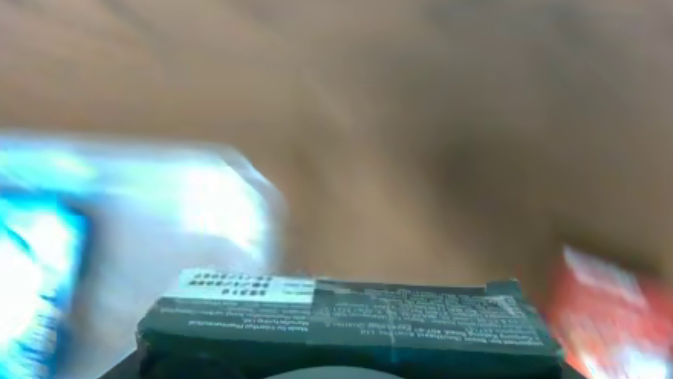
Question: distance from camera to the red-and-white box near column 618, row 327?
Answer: 25.8 centimeters

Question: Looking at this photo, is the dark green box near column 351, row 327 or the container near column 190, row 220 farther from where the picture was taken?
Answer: The container

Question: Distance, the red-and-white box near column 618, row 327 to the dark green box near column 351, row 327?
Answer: 24.2 centimeters

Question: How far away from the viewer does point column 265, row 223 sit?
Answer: 31.5 centimeters

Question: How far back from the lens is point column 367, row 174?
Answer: 32.3 centimeters

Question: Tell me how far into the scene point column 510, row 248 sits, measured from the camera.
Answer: 31.0 centimeters

